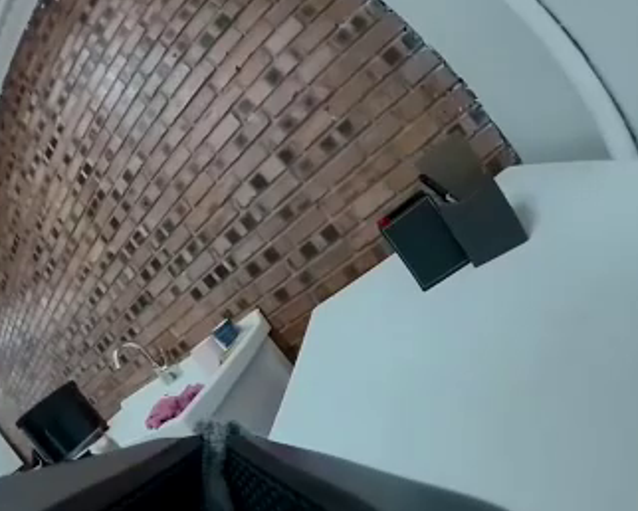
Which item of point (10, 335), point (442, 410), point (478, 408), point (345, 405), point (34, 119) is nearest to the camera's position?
point (478, 408)

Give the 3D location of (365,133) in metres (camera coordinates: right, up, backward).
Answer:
(0.124, 0.303, -0.762)

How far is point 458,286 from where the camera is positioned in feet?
1.342

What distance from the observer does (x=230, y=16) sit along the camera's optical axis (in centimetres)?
71.1

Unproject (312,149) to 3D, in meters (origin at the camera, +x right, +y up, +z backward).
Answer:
(-0.010, 0.277, -0.789)

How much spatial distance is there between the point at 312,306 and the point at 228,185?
1.425 ft

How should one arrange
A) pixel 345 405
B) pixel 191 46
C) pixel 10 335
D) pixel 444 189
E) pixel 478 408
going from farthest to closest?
1. pixel 10 335
2. pixel 191 46
3. pixel 444 189
4. pixel 345 405
5. pixel 478 408

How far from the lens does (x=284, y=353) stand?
0.950 m

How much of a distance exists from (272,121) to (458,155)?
1.707ft

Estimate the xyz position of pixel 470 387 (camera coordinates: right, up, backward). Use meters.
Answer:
(0.135, -0.107, -0.246)

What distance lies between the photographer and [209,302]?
95.1 cm

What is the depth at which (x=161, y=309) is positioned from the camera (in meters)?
0.990

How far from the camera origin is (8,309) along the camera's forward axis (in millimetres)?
1201

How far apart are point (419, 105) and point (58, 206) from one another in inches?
52.82

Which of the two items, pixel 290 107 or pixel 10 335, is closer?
pixel 290 107

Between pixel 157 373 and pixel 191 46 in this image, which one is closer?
pixel 191 46

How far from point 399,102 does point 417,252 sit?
0.464 meters

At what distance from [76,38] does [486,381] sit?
144.5cm

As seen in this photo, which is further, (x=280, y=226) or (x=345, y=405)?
(x=280, y=226)

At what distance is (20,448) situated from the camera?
188.1 centimetres

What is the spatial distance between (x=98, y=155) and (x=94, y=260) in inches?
17.00

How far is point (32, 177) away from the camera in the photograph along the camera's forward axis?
0.917m

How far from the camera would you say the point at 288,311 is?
3.006 feet
